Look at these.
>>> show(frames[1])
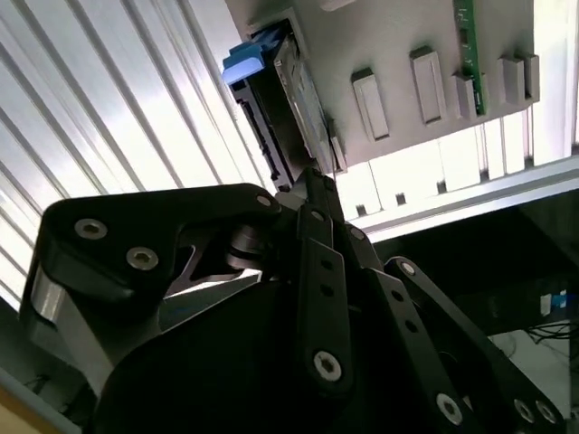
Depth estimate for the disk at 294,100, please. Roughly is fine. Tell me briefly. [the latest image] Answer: Its depth is about 15 cm.
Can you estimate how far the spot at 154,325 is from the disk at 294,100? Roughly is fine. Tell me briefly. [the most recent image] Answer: Straight line: 11 cm.
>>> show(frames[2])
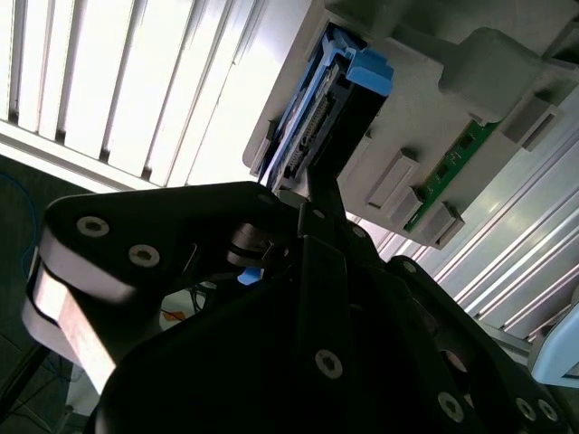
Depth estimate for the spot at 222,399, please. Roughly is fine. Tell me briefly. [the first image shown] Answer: Close to 6 cm.
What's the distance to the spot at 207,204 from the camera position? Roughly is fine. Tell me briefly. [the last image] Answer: Roughly 10 cm from the viewpoint.
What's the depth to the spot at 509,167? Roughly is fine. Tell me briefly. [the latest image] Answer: Approximately 31 cm.
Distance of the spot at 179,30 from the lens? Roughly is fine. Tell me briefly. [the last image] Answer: The camera is 27 cm from the spot at 179,30.
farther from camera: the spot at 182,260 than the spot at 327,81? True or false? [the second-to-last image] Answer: false
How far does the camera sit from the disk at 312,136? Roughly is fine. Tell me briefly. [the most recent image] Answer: It's roughly 15 cm from the lens.
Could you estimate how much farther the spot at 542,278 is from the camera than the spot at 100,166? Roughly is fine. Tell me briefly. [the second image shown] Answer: Close to 5 cm.
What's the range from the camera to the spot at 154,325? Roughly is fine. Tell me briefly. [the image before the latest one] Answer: 7 cm from the camera.
